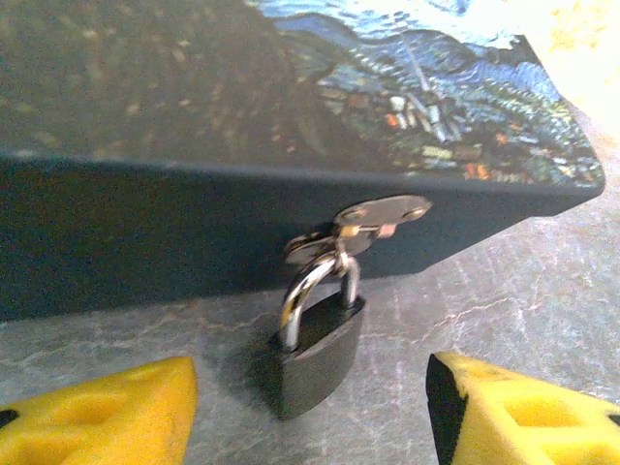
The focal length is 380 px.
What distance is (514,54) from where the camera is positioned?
0.376 ft

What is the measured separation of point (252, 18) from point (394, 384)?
0.122 meters

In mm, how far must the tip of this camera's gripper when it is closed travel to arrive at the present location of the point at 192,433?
36

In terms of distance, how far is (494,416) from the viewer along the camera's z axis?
62 millimetres

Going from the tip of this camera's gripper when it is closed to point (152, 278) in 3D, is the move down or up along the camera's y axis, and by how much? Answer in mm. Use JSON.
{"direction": "up", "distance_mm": 25}

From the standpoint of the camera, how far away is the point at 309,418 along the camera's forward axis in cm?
11.6

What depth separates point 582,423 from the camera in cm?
6.0

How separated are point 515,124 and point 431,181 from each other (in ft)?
0.139

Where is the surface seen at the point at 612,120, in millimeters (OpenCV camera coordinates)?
(339, -124, 416)

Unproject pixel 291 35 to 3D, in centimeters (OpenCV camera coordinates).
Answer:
(-0.3, -3.5, 6.8)

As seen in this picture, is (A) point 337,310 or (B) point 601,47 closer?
(A) point 337,310

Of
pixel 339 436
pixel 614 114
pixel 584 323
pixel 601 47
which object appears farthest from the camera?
pixel 614 114

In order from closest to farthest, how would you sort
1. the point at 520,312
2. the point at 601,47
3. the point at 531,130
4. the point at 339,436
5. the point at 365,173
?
1. the point at 365,173
2. the point at 531,130
3. the point at 339,436
4. the point at 520,312
5. the point at 601,47

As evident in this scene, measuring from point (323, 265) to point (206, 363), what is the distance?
5.0 centimetres

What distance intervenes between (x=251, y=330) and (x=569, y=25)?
418 mm

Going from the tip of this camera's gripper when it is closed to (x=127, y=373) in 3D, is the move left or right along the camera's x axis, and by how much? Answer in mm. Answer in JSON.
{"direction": "left", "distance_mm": 39}

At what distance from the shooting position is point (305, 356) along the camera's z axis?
93mm

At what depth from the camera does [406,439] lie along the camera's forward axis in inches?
5.05

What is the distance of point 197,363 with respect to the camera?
4.24 inches

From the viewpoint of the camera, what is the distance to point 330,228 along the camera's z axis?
0.266 feet

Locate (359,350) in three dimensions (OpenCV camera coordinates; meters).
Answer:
(0.019, 0.041, 0.135)

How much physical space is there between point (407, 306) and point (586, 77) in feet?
1.269

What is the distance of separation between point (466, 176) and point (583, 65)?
1.380ft

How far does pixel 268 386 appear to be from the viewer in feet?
0.375

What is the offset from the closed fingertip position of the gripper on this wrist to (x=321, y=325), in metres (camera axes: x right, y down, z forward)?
(0.003, -0.011, 0.005)

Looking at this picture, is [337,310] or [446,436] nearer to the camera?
[446,436]

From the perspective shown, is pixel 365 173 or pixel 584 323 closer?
pixel 365 173
